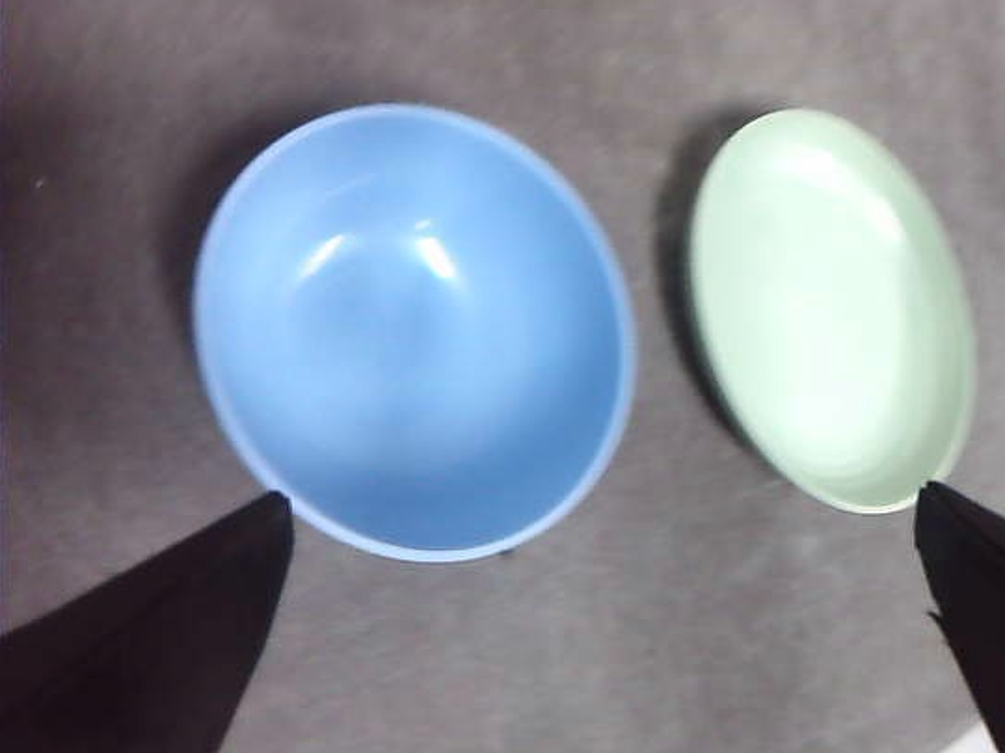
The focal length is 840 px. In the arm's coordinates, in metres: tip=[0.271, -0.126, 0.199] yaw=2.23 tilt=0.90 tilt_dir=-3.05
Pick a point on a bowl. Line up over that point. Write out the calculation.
Bowl: at (414, 324)
Where the gripper would land: (287, 578)
Offset right in the image ≈ 0.030 m
Offset up in the image ≈ 0.086 m
Image right, in the arm's axes = (cos(yaw), sin(yaw)) = (cos(2.23), sin(2.23)) = (-0.612, 0.790)
Image up, in the arm's axes = (-sin(yaw), cos(yaw)) = (-0.790, -0.612)
Move = offset right * image right + offset up * image up = 0.030 * (-0.612, 0.790) + 0.086 * (-0.790, -0.612) = (-0.086, -0.029) m
New position = tip + move = (0.271, -0.126) + (-0.086, -0.029) = (0.185, -0.155) m
Distance to move = sqrt((-0.086)^2 + (-0.029)^2) = 0.091 m
Lined up before the move (within 0.02 m)? 0.091 >= 0.02, so no
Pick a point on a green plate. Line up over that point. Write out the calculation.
Green plate: at (830, 305)
Where the gripper would land: (287, 578)
Offset right in the image ≈ 0.253 m
Offset up in the image ≈ 0.139 m
Image right, in the arm's axes = (cos(yaw), sin(yaw)) = (cos(2.23), sin(2.23)) = (-0.612, 0.790)
Image up, in the arm's axes = (-sin(yaw), cos(yaw)) = (-0.790, -0.612)
Move = offset right * image right + offset up * image up = 0.253 * (-0.612, 0.790) + 0.139 * (-0.790, -0.612) = (-0.265, 0.115) m
New position = tip + move = (0.271, -0.126) + (-0.265, 0.115) = (0.006, -0.011) m
Distance to move = sqrt((-0.265)^2 + 0.115^2) = 0.289 m
Lined up before the move (within 0.02 m)? 0.289 >= 0.02, so no
